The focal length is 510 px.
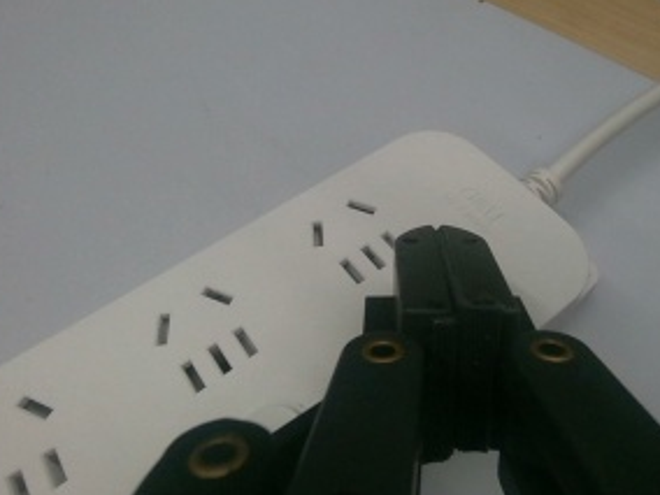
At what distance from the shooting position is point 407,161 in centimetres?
14.1

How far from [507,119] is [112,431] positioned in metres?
0.166

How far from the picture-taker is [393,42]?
22.3cm

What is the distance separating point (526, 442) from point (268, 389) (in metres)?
0.061

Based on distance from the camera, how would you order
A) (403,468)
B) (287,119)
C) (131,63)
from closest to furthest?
(403,468)
(287,119)
(131,63)

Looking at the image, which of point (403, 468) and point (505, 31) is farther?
point (505, 31)

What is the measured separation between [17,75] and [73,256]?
108 mm

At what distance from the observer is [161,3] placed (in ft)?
0.835

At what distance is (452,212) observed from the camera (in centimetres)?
13.1

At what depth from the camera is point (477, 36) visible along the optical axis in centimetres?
22.1

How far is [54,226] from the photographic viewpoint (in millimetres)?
180

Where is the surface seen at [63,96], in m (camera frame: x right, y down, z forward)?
(-0.109, -0.062, 0.218)

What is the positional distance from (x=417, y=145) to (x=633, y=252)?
80mm

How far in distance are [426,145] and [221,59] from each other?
12.3 cm

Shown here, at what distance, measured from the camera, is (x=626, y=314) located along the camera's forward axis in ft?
0.467

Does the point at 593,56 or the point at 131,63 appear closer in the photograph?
the point at 593,56

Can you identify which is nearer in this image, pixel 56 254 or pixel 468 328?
pixel 468 328

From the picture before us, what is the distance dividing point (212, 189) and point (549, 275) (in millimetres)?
118

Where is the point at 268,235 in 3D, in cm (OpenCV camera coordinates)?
(-1.5, -0.3, 13.1)

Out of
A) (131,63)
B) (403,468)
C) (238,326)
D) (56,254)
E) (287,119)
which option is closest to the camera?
(403,468)

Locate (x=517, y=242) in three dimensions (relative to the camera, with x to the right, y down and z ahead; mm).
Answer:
(47, -1, 123)

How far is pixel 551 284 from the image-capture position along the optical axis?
0.116 metres

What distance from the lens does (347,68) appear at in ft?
0.708
